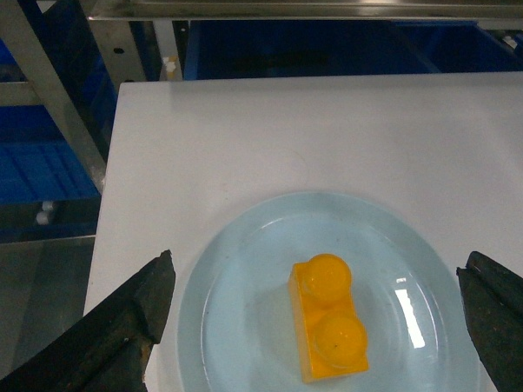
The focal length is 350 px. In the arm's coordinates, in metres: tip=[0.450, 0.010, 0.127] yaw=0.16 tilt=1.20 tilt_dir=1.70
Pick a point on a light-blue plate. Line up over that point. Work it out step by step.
Light-blue plate: pixel (236, 335)
Going straight down, the gripper lands at: (289, 374)
Offset right in the picture ≈ -0.032 m
Offset up in the picture ≈ 0.021 m
Picture right, in the arm's axes = (cos(yaw), sin(yaw)) = (cos(0.16), sin(0.16)) = (0.987, 0.159)
Picture up, in the arm's axes = (-sin(yaw), cos(yaw)) = (-0.159, 0.987)
Move = offset right × picture right + offset up × picture up = -0.032 × (0.987, 0.159) + 0.021 × (-0.159, 0.987) = (-0.035, 0.016) m
Goal = tip + move = (0.450, 0.010) + (-0.035, 0.016) = (0.415, 0.026) m
Length of the move = √((-0.035)² + 0.016²) = 0.038 m
Lined up before moving (within 0.02 m)? 0.038 ≥ 0.02, so no
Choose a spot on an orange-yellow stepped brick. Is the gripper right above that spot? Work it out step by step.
Orange-yellow stepped brick: pixel (331, 333)
Going straight down, the gripper lands at: (289, 374)
Offset right in the picture ≈ 0.017 m
Offset up in the picture ≈ 0.007 m
Picture right, in the arm's axes = (cos(yaw), sin(yaw)) = (cos(0.16), sin(0.16)) = (0.987, 0.159)
Picture up, in the arm's axes = (-sin(yaw), cos(yaw)) = (-0.159, 0.987)
Move = offset right × picture right + offset up × picture up = 0.017 × (0.987, 0.159) + 0.007 × (-0.159, 0.987) = (0.016, 0.010) m
Goal = tip + move = (0.450, 0.010) + (0.016, 0.010) = (0.466, 0.020) m
Length of the move = √(0.016² + 0.010²) = 0.019 m
Lined up (within 0.02 m)? 0.019 < 0.02, so yes
